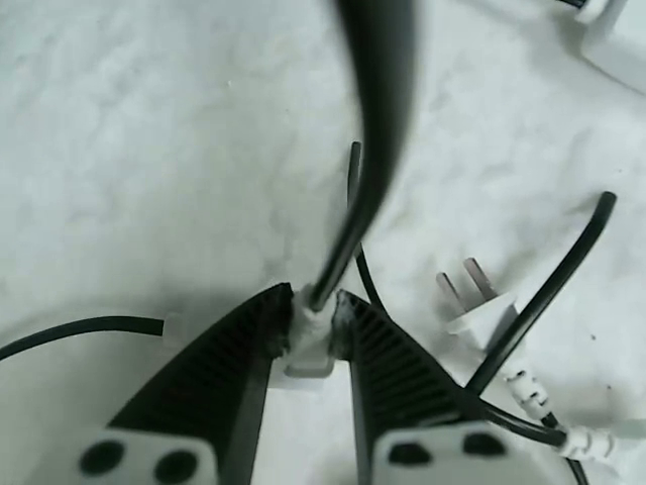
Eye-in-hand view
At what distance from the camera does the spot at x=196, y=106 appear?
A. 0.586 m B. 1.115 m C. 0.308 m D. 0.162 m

D.

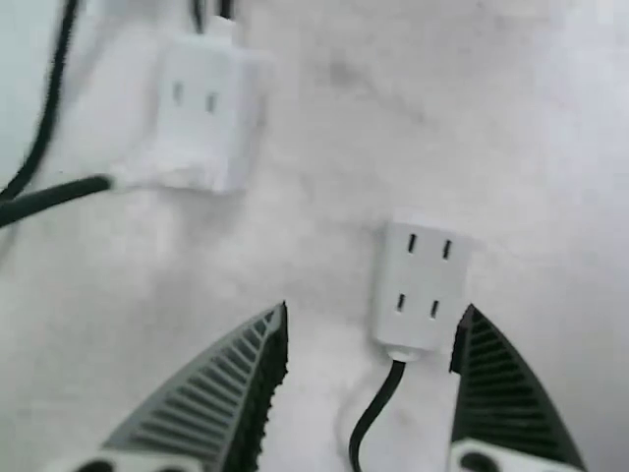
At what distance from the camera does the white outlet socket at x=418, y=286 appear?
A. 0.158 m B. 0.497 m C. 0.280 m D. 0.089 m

A.

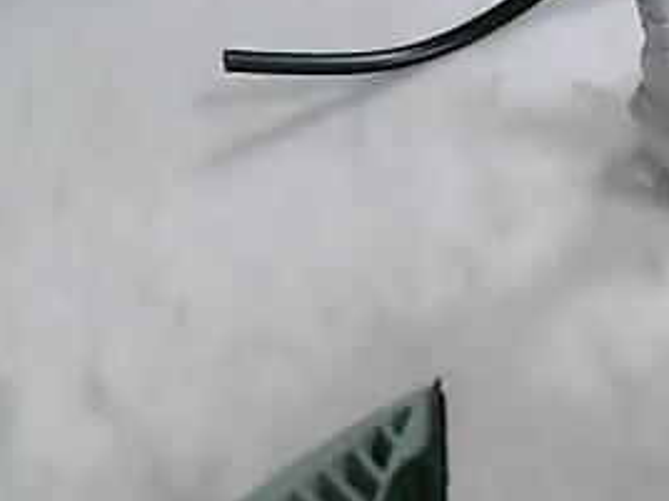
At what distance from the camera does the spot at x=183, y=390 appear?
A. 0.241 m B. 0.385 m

A.

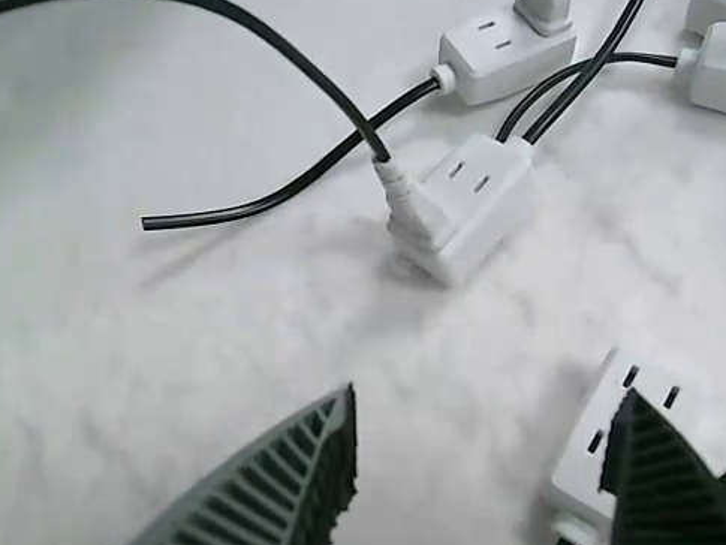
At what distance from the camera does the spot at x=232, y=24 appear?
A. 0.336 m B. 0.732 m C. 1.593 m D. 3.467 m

A.

